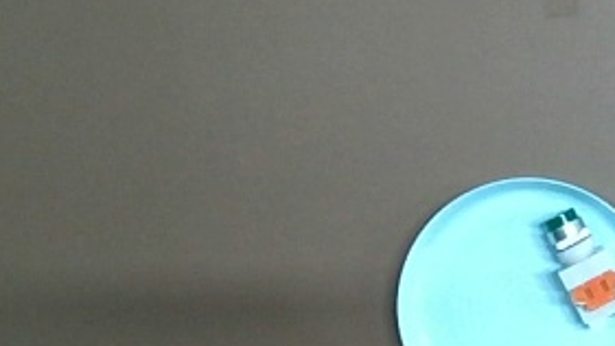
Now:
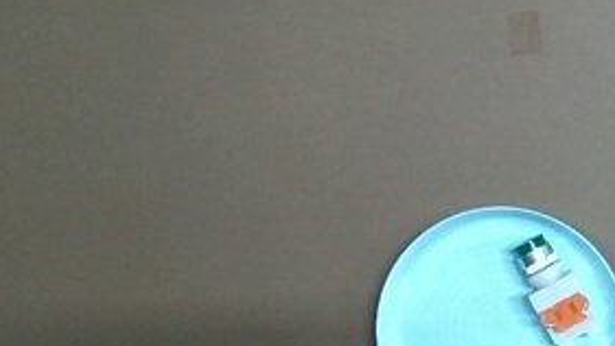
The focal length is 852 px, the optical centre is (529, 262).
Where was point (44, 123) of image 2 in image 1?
[51, 80]
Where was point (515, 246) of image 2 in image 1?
[545, 220]
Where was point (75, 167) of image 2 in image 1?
[83, 127]
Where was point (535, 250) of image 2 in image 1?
[566, 225]
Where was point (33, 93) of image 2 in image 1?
[40, 48]
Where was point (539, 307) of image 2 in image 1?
[569, 284]
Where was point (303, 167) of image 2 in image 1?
[323, 132]
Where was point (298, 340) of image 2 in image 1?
[315, 314]
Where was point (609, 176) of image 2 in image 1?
out of view
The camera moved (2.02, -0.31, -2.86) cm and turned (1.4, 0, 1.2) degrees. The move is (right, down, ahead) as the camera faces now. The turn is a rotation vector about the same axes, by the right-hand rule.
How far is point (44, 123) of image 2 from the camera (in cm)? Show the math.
Match in image 1: (51, 80)
Lens distortion: small
Without the rotation = (51, 80) rotated by (-1.4, 0, -1.2) degrees = (50, 112)
Disparity in y = 112 - 123 = -11 px
Pixels from centre = 112 - 262 = -150 px
Depth = (focal length × move down - pixels from centre × move ahead) / disparity = (852 × (-0.31) - (-150) × (-2.86)) / (-11) = (-264.12 - 429) / (-11) = -693.12 / (-11) = 63.0 cm
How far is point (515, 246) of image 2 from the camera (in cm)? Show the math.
Match in image 1: (545, 220)
Lens distortion: small
Without the rotation = (545, 220) rotated by (-1.4, 0, -1.2) degrees = (544, 241)
Disparity in x = 544 - 515 = 29 px
Pixels from centre = 544 - 529 = 15 px
Depth = (focal length × move right - pixels from centre × move ahead) / disparity = (852 × 2.02 - 15 × (-2.86)) / 29 = (1721.04 - (-42.9)) / 29 = 1763.94 / 29 = 60.8 cm
